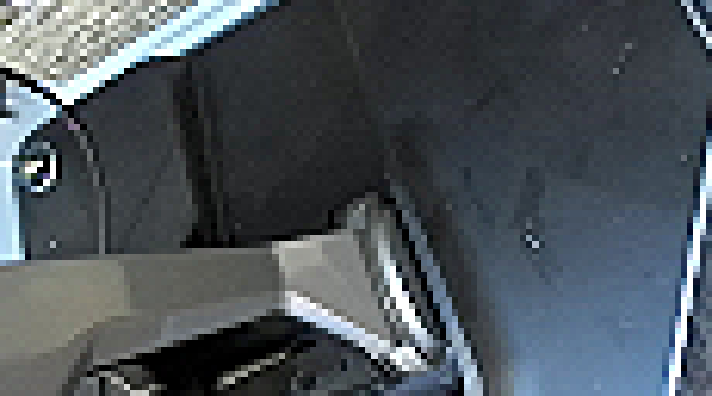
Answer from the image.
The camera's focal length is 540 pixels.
Input: Quick one: depth of the point at column 287, row 27?
Output: Approx. 0.541 metres.
Input: does the point at column 455, row 250 exceed 0.2 metres in distance from the camera
Output: Yes.
Input: does the point at column 170, row 3 sit further than 1 metre away from the lens
Output: No.
Input: Depth reading at the point at column 133, row 337?
Output: Approx. 0.167 metres.
